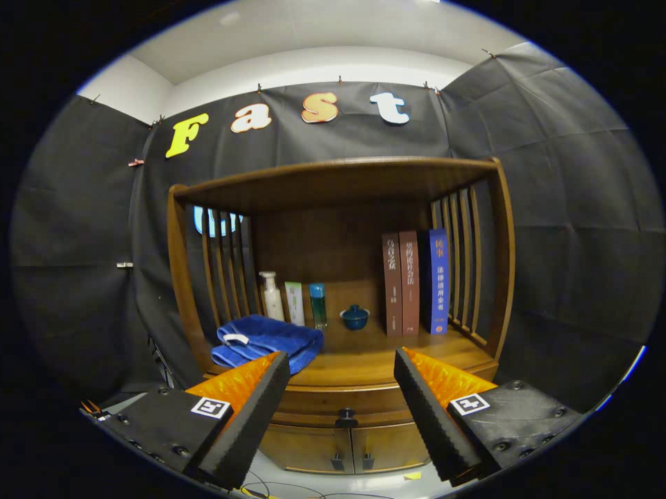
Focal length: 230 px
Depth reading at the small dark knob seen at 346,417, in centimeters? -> 27.4 cm
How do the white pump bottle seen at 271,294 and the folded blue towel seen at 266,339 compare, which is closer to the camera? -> The folded blue towel
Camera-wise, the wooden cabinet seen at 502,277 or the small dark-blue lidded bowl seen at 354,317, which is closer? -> The wooden cabinet
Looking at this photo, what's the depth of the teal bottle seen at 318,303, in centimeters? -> 54.4 cm
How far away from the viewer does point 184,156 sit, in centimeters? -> 94.8 cm
